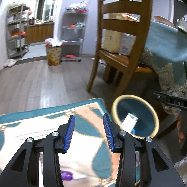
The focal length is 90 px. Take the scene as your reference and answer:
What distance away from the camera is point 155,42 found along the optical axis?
35.8 centimetres

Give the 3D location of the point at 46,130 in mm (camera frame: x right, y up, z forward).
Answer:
(-165, -133, 263)

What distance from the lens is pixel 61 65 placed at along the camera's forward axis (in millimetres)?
1185

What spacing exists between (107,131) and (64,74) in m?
1.02

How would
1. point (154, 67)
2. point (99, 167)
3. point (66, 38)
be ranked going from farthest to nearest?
point (66, 38) > point (154, 67) > point (99, 167)

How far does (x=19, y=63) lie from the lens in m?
1.11

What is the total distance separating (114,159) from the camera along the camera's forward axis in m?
0.23

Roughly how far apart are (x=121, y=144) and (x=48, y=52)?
1.26 m

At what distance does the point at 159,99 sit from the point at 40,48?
2726mm

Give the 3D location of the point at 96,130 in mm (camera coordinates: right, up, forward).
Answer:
(11, -137, 305)

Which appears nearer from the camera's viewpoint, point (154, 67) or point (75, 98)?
point (154, 67)

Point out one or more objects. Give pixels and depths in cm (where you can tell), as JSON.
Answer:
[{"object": "full patterned bin", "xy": [53, 53], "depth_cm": 100.0}, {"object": "teal lace-edged cloth", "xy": [173, 47]}, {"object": "wooden chair", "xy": [121, 47], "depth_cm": 48.2}, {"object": "rug", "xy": [86, 104], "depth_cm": 38.6}, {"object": "white carton", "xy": [129, 122], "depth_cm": 49.1}]

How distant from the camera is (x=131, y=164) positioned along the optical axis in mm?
43

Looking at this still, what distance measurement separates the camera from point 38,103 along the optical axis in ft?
2.00

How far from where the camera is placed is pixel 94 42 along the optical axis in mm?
1419

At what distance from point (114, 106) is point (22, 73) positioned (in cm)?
121.7

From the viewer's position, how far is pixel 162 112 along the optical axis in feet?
1.38

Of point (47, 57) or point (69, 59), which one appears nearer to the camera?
point (47, 57)
